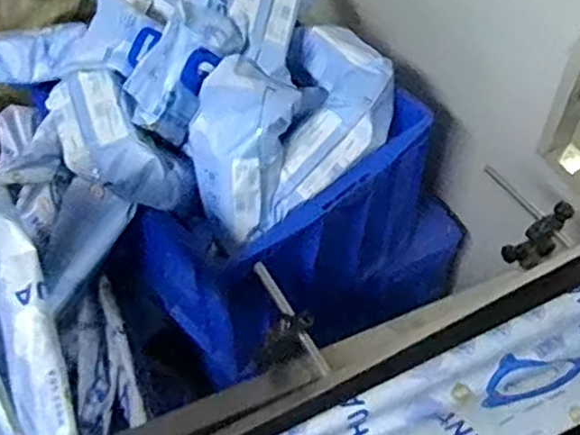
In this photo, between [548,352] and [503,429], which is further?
[548,352]

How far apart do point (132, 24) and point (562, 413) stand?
836 mm

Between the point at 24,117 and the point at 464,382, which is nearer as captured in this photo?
the point at 464,382

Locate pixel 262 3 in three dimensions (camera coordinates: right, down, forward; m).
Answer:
(-0.044, -0.342, 1.107)

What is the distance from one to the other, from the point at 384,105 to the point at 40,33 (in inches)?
22.67

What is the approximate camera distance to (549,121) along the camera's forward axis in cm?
115.6

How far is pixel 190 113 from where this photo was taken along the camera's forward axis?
101.6cm

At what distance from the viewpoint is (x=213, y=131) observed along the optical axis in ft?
3.294

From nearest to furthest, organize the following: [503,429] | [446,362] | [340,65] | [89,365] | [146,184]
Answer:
[503,429] < [446,362] < [146,184] < [340,65] < [89,365]

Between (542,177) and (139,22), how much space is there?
2.402 feet

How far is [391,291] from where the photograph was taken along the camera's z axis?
1357 mm

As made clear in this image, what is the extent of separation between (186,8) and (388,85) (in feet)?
1.147

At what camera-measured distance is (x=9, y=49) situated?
3.698ft

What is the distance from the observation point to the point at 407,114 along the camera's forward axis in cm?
114.8

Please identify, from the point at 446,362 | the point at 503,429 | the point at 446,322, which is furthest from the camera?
the point at 446,322

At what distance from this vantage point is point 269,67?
42.65 inches

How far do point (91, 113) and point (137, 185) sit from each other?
4.79 inches

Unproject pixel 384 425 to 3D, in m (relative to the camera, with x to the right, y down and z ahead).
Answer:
(0.083, 0.181, 0.605)

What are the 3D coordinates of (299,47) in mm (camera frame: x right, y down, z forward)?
(17, -291, 1184)

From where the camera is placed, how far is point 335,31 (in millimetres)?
1183

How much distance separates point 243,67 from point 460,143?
0.617 m

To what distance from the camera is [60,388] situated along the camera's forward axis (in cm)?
52.3

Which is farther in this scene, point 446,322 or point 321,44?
point 321,44
